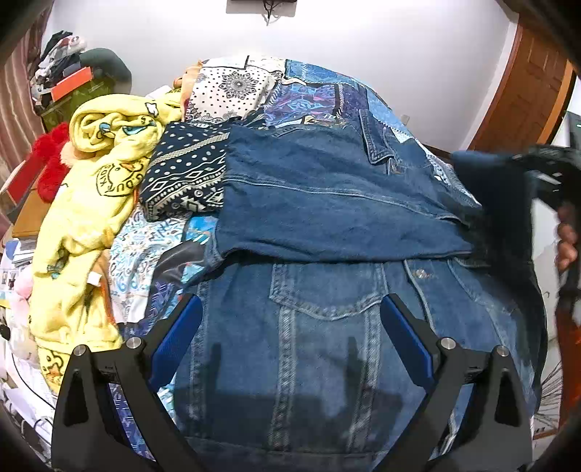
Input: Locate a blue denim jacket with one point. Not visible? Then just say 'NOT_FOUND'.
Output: (326, 326)
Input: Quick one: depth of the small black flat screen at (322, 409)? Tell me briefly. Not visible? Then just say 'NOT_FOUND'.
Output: NOT_FOUND
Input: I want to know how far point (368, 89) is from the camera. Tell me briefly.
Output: The camera is 67.1 cm from point (368, 89).
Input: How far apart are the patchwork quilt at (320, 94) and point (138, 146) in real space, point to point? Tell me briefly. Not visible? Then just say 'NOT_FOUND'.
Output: Looks like 46.9 cm.
